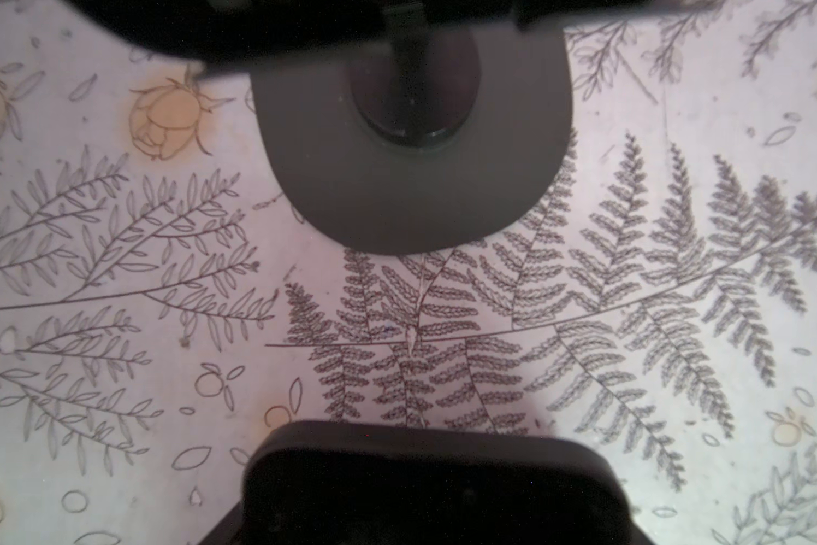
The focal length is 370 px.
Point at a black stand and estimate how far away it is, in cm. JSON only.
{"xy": [415, 139], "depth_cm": 9.4}
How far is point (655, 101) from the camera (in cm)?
10.0
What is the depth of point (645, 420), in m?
0.102
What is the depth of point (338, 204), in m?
0.096
